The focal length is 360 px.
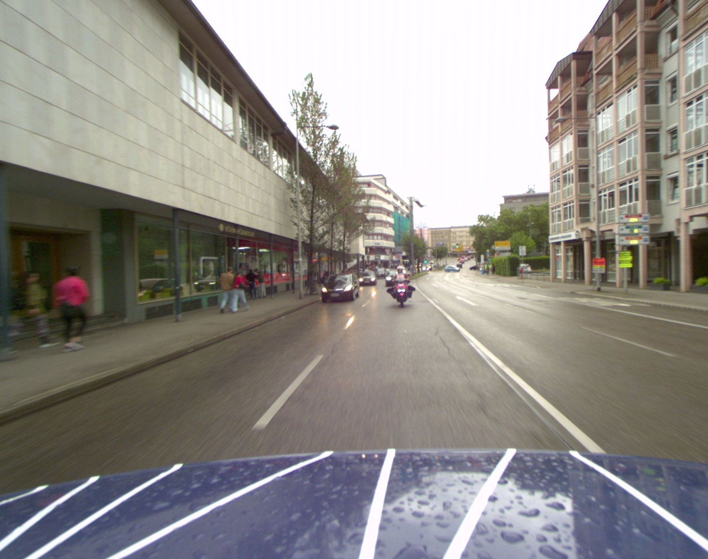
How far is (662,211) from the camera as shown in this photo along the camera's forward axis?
61.1 ft

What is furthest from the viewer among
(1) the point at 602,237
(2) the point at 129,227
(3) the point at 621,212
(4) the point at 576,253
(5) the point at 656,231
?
(4) the point at 576,253

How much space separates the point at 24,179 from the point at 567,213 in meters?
32.4

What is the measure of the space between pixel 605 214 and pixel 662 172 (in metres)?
4.23

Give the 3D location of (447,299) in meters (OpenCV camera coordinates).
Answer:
(5.18, 1.11, 18.95)

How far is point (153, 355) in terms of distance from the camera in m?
7.91

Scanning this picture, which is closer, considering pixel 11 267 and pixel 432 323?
pixel 432 323

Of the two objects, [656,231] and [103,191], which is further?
[656,231]

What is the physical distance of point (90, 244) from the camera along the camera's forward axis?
1165cm

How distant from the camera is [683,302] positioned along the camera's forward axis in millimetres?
13952

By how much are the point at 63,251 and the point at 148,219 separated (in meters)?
2.66

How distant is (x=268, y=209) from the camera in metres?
19.6

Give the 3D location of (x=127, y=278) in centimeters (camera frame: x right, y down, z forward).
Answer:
(-702, -3, 1207)

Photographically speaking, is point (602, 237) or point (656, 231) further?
point (602, 237)

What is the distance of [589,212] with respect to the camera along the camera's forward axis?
28.1 m

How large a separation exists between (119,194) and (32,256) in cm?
521

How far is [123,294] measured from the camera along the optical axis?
471 inches

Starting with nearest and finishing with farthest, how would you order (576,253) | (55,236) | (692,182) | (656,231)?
(55,236)
(692,182)
(656,231)
(576,253)

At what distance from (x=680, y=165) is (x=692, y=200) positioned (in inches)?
134

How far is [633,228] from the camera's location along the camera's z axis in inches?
662

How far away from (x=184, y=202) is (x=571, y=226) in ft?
91.2

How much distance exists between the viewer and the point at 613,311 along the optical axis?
12768 mm

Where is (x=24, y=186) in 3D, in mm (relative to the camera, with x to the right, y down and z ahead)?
(-6697, -1921, 8101)
